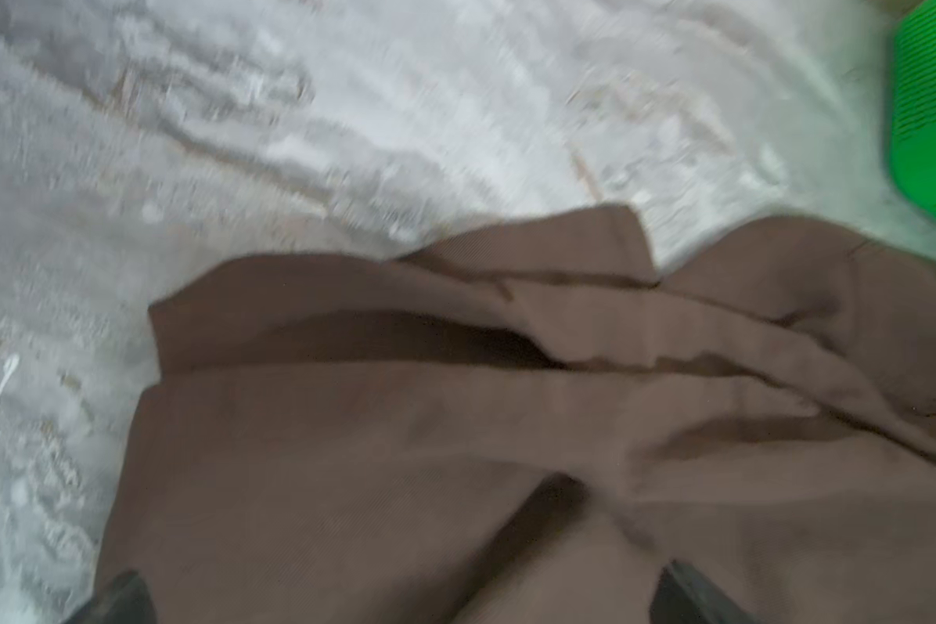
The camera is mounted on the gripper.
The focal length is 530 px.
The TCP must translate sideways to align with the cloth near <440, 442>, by 0.02 metres right.
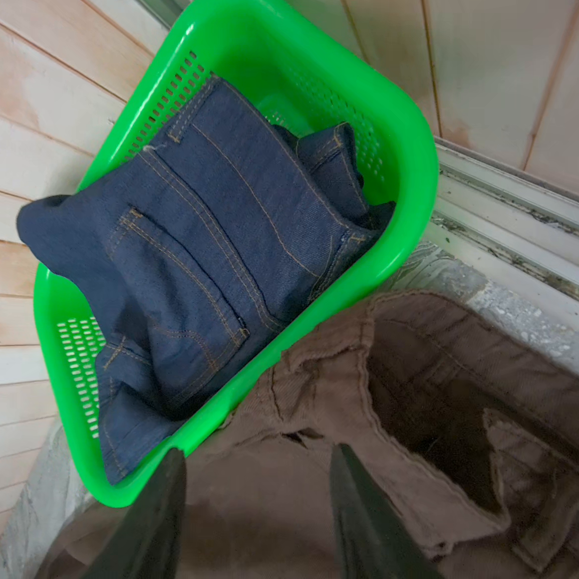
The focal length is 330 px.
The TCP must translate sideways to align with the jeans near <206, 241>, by 0.04 metres left.
